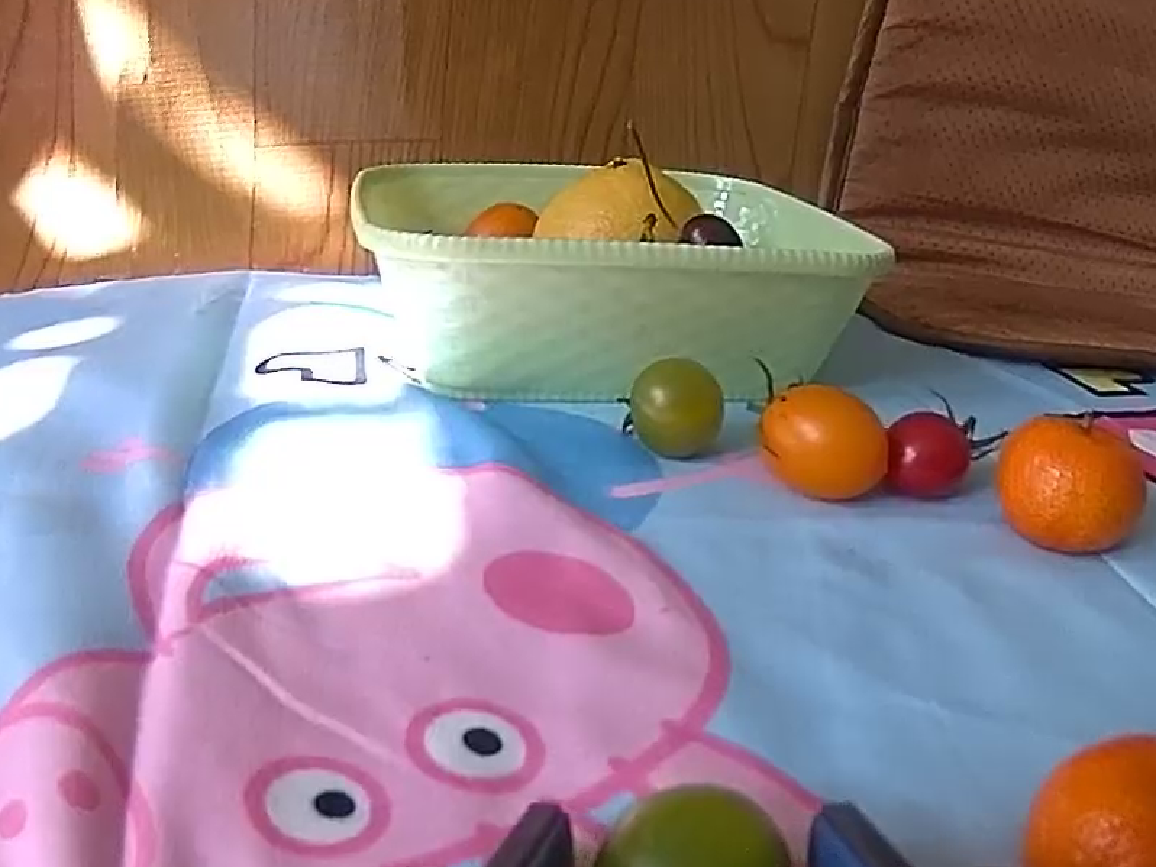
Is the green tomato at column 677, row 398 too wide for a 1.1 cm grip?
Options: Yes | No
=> Yes
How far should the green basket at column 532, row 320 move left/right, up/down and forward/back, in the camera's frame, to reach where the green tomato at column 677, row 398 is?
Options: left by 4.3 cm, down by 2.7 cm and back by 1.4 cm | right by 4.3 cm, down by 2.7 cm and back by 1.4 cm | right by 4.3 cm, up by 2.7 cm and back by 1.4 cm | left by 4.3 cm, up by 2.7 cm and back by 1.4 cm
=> right by 4.3 cm, down by 2.7 cm and back by 1.4 cm
